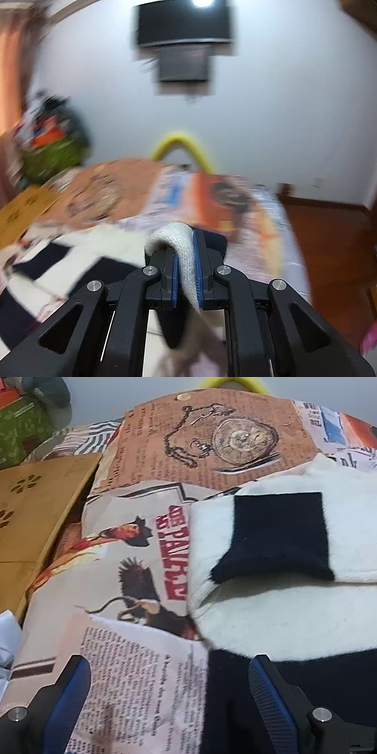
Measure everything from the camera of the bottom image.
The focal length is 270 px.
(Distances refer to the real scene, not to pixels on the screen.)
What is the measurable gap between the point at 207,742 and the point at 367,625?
0.147 m

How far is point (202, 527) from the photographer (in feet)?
0.911

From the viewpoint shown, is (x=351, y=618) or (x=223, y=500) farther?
(x=223, y=500)

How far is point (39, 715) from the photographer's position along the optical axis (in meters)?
0.066

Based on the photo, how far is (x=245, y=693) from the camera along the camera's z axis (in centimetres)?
15.7

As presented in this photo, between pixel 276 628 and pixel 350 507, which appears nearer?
pixel 276 628

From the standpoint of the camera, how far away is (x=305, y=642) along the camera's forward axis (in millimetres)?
178

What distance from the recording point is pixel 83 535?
1.175ft

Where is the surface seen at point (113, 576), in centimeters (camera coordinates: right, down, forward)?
(-7.0, 1.0, 24.8)

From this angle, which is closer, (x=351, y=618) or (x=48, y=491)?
(x=351, y=618)

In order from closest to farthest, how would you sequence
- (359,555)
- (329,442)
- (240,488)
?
(359,555)
(240,488)
(329,442)

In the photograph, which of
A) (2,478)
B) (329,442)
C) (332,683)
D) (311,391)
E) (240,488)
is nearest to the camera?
(332,683)

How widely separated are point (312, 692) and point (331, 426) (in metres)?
0.630

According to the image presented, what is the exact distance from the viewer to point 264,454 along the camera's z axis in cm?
44.8

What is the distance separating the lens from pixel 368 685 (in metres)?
0.137

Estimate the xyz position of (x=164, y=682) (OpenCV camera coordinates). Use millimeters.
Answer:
(-16, 82, 178)

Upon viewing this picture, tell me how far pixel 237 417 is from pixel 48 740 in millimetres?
594

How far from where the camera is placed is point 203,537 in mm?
264

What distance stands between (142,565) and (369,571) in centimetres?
21.6

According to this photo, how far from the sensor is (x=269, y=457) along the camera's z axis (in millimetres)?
442

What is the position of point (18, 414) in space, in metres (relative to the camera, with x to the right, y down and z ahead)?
(-0.792, -0.756, 0.975)

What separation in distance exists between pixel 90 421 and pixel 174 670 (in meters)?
1.539

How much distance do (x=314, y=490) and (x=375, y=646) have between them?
0.204 meters
